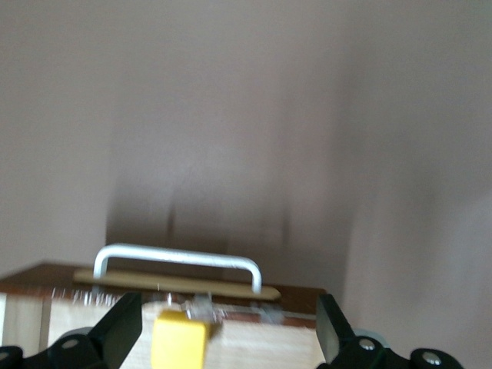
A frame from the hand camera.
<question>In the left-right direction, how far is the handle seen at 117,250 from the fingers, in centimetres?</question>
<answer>12.6 centimetres left</answer>
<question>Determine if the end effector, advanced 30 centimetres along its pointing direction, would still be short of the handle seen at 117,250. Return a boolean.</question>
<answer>false</answer>
